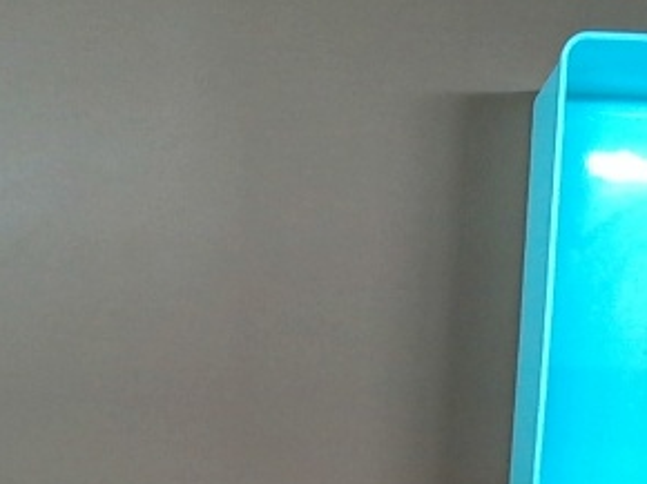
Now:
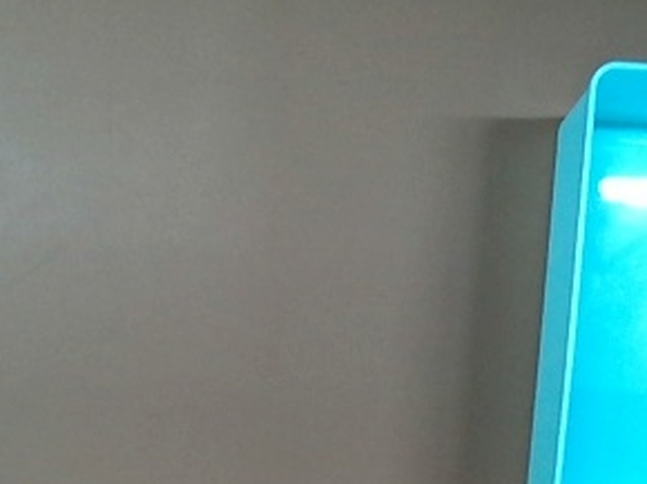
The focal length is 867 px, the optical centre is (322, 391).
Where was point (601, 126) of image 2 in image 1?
[574, 98]
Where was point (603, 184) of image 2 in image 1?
[580, 157]
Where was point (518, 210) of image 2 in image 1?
[495, 187]
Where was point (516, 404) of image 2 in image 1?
[498, 384]
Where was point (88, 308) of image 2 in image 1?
[60, 298]
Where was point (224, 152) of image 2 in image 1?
[194, 135]
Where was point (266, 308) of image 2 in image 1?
[241, 294]
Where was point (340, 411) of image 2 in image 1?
[319, 396]
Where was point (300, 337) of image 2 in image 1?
[276, 322]
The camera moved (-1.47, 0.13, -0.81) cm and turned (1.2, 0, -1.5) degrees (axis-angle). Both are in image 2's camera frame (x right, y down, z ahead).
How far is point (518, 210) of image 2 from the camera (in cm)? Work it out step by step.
Match in image 1: (495, 187)
Lens distortion: small
With the camera's turn undone = (495, 187) rotated by (-1.2, 0, 1.5) degrees = (499, 211)
Parallax in x = 499 - 518 = -19 px
Pixels from centre = 499 - 322 = 177 px
Depth = (focal length × move right - pixels from centre × move ahead) / parallax = (867 × (-1.47) - 177 × (-0.81)) / (-19) = (-1274.49 - (-143.37)) / (-19) = -1131.12 / (-19) = 59.5 cm
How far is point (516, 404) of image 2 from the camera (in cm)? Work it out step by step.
Match in image 1: (498, 384)
Lens distortion: small
With the camera's turn undone = (498, 384) rotated by (-1.2, 0, 1.5) degrees = (498, 407)
Parallax in x = 498 - 516 = -18 px
Pixels from centre = 498 - 322 = 176 px
Depth = (focal length × move right - pixels from centre × move ahead) / parallax = (867 × (-1.47) - 176 × (-0.81)) / (-18) = (-1274.49 - (-142.56)) / (-18) = -1131.93 / (-18) = 62.9 cm
